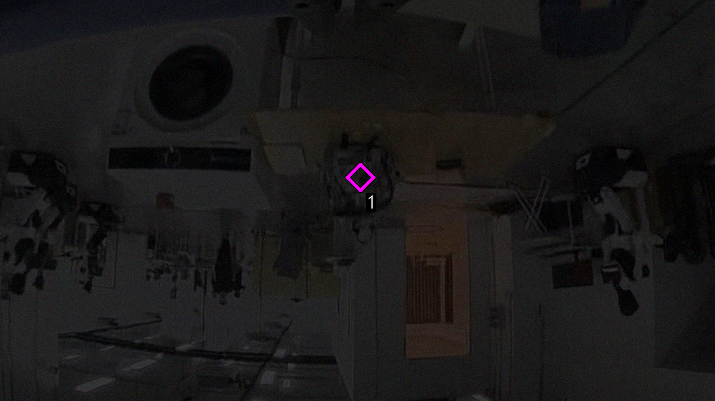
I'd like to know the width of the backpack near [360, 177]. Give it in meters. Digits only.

0.3

